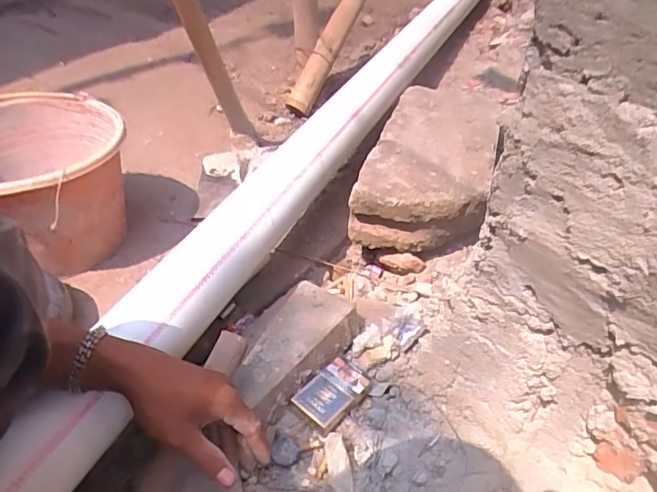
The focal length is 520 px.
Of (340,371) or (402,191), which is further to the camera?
(402,191)

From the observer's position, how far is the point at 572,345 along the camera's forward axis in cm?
43.9

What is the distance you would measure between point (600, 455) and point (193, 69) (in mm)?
1195

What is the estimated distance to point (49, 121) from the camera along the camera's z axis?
0.867 m

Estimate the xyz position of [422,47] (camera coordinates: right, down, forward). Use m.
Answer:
(0.197, -0.415, 1.074)

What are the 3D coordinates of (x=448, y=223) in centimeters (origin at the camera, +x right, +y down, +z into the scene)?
(17.4, -3.2, 73.9)

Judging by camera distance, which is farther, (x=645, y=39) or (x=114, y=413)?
(x=114, y=413)

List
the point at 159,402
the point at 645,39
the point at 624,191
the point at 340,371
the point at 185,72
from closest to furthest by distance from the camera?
the point at 645,39
the point at 624,191
the point at 159,402
the point at 340,371
the point at 185,72

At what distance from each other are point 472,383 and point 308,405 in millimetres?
198

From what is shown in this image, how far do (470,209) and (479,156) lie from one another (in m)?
0.124

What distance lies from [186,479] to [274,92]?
0.967 meters

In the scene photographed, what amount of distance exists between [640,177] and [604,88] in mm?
62

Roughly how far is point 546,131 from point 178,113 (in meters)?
1.021

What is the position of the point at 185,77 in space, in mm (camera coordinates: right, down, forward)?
(-352, -415, 1298)

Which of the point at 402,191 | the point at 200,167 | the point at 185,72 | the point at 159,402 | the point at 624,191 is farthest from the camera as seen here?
the point at 185,72

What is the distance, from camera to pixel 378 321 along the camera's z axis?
72.9cm

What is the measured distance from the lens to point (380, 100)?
2.963 ft

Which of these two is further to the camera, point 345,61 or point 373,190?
point 345,61

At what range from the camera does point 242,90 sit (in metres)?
1.280

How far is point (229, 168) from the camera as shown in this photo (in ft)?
3.319

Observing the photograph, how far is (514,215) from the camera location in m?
0.409

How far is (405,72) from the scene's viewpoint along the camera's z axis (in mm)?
1035

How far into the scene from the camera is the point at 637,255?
13.20 inches
